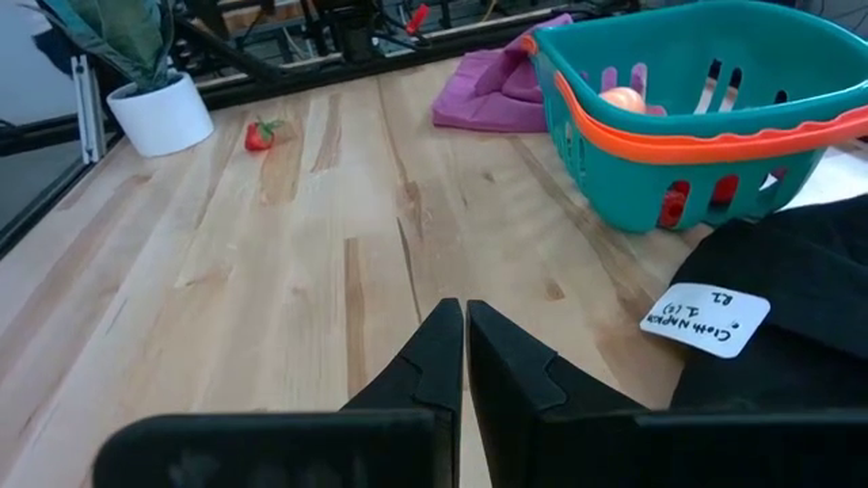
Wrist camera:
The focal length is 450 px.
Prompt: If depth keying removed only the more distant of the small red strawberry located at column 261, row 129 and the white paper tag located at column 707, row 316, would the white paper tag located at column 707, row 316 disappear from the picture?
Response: no

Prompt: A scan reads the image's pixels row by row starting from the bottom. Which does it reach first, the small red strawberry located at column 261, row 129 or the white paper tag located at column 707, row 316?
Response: the white paper tag

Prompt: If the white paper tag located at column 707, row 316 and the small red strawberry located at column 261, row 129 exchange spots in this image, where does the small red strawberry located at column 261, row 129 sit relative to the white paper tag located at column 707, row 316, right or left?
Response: right

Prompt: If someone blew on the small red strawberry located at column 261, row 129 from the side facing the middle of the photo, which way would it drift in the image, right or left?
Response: left

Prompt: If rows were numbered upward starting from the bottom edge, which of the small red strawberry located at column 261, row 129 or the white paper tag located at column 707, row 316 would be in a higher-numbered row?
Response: the small red strawberry

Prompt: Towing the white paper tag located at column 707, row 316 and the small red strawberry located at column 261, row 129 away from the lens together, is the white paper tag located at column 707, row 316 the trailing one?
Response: yes

